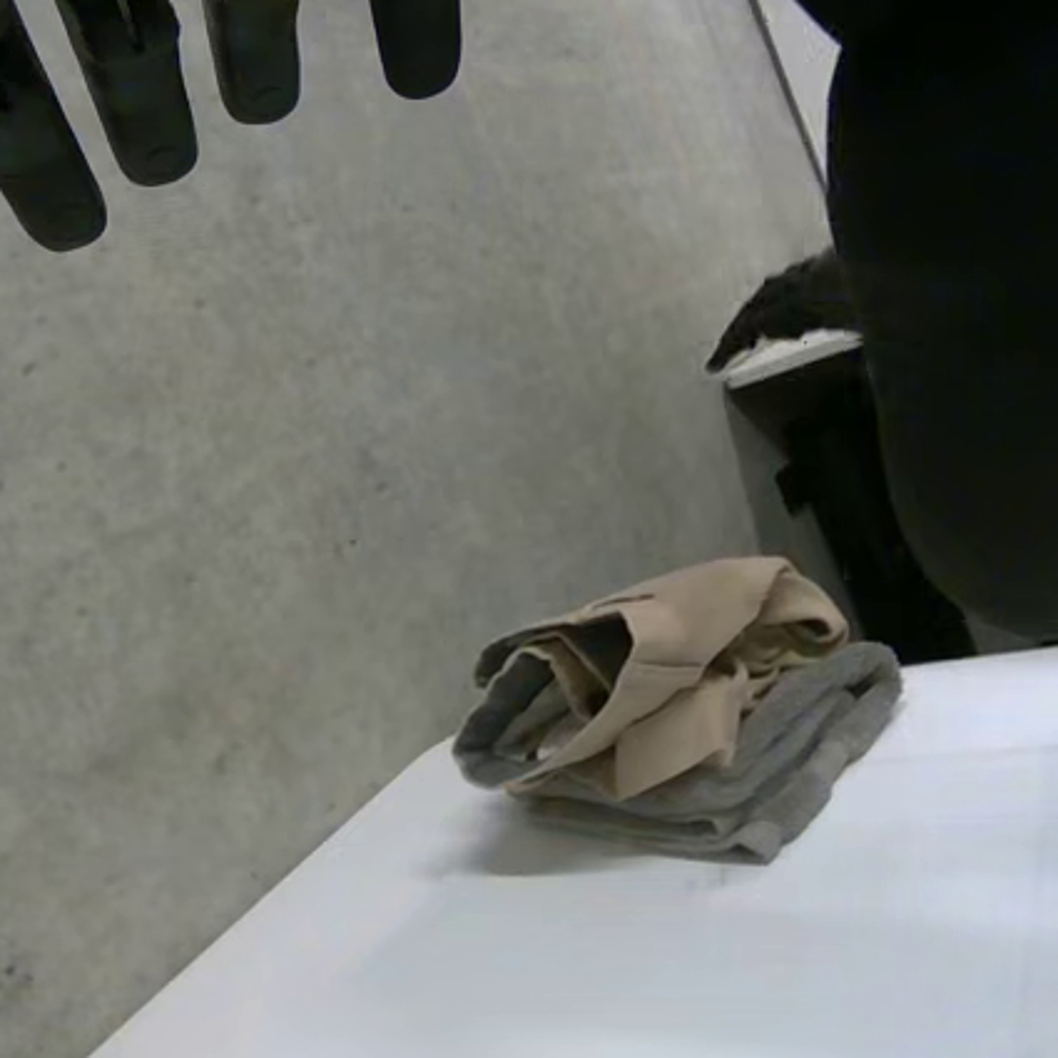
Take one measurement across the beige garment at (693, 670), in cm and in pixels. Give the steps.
True size ≈ 22.4 cm
Edge pixels: (508, 732), (841, 621)
Size in pixels = √((841 − 508)² + (732 − 621)²) = 351 px
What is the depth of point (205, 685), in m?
0.775
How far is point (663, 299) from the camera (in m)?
1.617
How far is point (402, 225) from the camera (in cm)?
112.7
